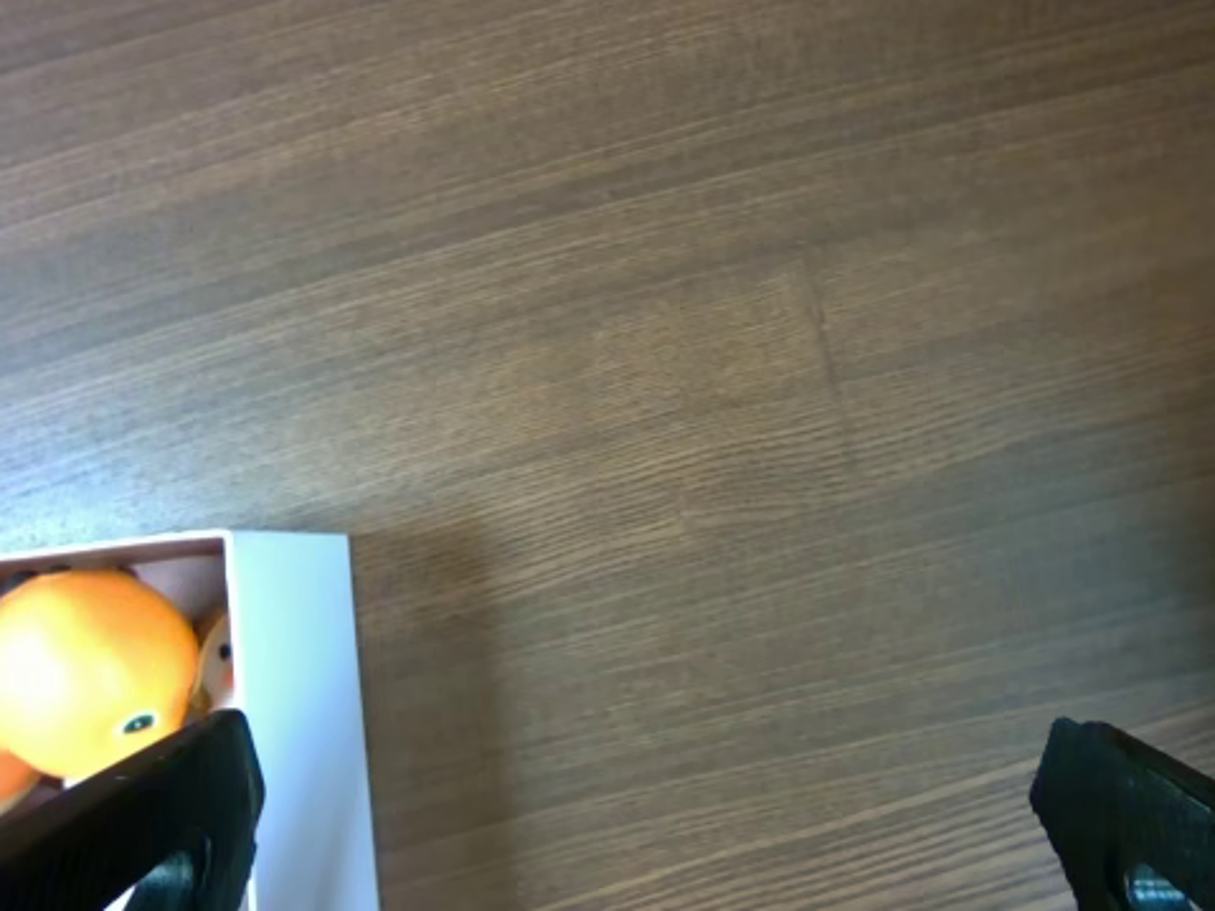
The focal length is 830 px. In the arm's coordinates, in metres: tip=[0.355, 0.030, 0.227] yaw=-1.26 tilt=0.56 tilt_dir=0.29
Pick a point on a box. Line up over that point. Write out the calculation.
Box: pixel (277, 577)
Spot straight below the gripper: (667, 619)
Gap right in the image ≈ -0.129 m
Gap up in the image ≈ 0.017 m
Image right, in the arm's axes = (cos(yaw), sin(yaw)) = (cos(-1.26), sin(-1.26)) = (0.306, -0.952)
Image up, in the arm's axes = (-sin(yaw), cos(yaw)) = (0.952, 0.306)
Move = gap right × image right + gap up × image up = -0.129 × (0.306, -0.952) + 0.017 × (0.952, 0.306) = (-0.023, 0.128) m
New position = tip + move = (0.355, 0.030) + (-0.023, 0.128) = (0.332, 0.158) m
Length of the move = √((-0.023)² + 0.128²) = 0.130 m
Lined up before moving (within 0.02 m)? 0.130 ≥ 0.02, so no
